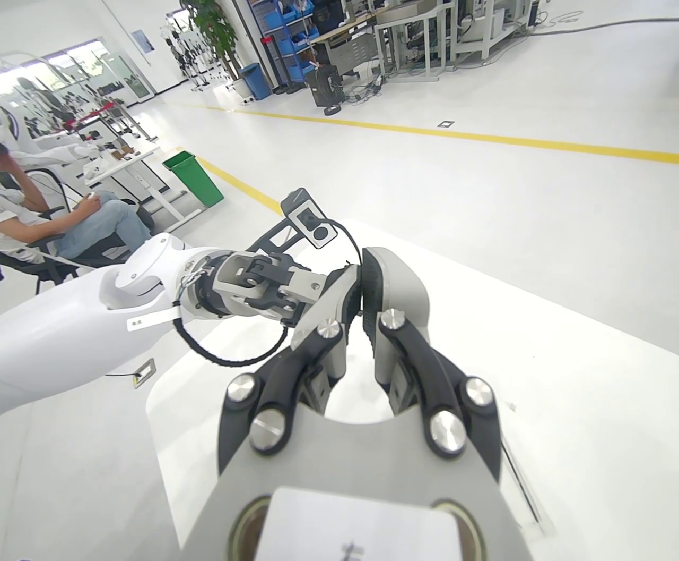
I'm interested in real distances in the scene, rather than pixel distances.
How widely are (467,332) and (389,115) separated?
3.039 m

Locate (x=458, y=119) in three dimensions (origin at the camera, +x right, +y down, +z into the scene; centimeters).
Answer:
(95.0, -137.9, 228.1)

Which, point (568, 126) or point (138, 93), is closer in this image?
point (568, 126)

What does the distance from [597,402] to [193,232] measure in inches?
108.28

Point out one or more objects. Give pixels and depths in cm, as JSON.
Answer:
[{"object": "thin strip", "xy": [521, 480], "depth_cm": 26.9}]

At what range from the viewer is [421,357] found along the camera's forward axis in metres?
0.075

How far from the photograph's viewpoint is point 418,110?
8.702 ft

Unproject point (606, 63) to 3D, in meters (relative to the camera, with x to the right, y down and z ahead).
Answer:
(2.283, -1.844, 2.176)

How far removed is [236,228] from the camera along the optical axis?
210.9 centimetres

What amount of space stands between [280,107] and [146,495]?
16.510ft

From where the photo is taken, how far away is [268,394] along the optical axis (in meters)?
0.065

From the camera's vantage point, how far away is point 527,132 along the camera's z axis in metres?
1.848

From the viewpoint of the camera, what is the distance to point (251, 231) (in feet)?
6.603

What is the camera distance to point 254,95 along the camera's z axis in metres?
4.868

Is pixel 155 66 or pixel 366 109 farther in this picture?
pixel 155 66

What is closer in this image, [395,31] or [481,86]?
[481,86]

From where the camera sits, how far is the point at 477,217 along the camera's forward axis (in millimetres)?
1453

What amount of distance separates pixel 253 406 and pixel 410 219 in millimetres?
1619
